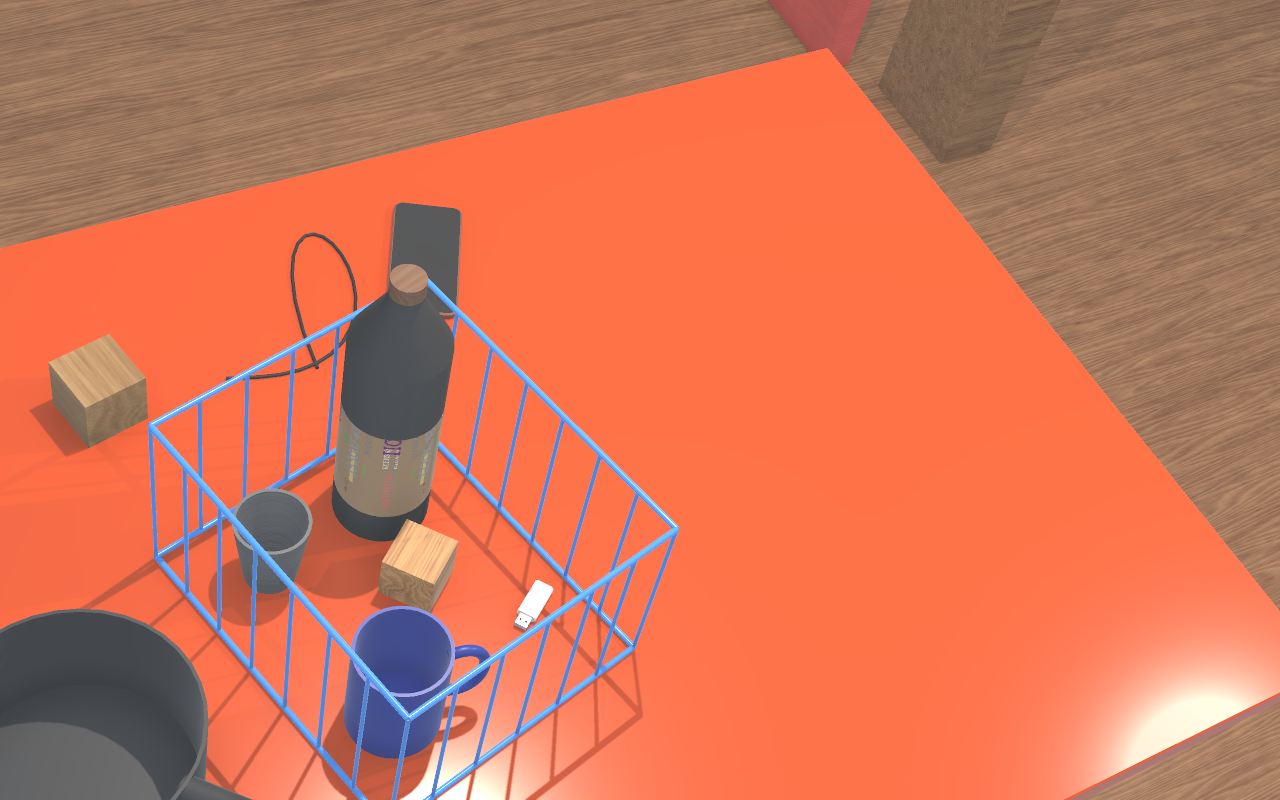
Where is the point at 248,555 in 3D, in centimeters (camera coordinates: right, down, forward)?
(-32.9, 13.1, 149.7)

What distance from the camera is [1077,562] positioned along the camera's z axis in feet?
5.714

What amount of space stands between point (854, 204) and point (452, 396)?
544 millimetres

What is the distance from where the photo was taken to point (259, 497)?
4.998ft

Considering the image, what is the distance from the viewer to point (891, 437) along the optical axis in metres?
1.794

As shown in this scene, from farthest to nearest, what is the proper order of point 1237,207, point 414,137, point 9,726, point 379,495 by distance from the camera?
point 1237,207
point 414,137
point 379,495
point 9,726

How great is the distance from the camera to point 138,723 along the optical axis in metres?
1.454

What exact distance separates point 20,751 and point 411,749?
31.0 cm

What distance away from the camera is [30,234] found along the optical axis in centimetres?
279.3

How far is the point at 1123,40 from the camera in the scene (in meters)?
3.627

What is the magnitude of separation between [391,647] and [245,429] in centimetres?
22.2

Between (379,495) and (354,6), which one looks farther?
(354,6)

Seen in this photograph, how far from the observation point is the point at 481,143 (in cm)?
193.9

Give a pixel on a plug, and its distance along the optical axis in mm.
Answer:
(533,604), 1586 mm

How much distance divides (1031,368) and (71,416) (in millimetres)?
971

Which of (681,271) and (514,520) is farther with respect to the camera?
(681,271)

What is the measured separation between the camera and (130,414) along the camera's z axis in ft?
5.306

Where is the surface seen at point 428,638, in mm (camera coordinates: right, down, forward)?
(-175, 197, 1471)
